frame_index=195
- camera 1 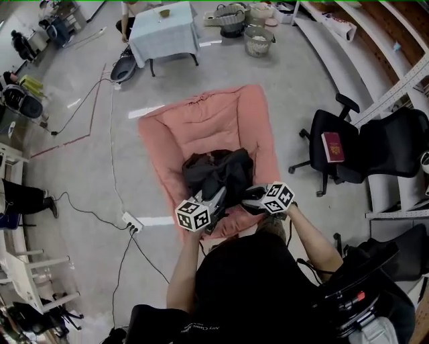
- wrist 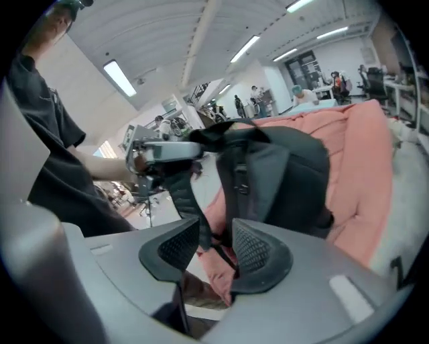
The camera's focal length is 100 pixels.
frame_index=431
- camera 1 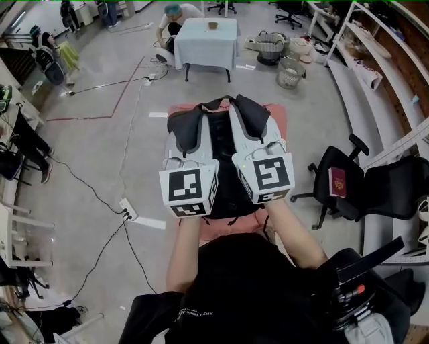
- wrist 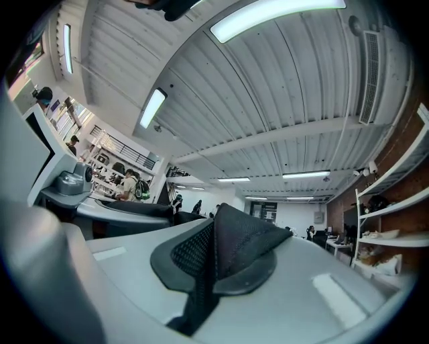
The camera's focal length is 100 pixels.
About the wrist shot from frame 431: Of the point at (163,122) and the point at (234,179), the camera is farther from the point at (234,179).
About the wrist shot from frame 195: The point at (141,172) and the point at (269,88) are 5.47 metres apart.
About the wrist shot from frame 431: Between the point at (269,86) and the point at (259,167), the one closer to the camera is the point at (269,86).
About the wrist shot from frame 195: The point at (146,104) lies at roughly 2.83 metres from the camera.
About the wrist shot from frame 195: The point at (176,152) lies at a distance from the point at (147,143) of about 0.07 metres.
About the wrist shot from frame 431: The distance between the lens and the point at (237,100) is 1.44 metres.
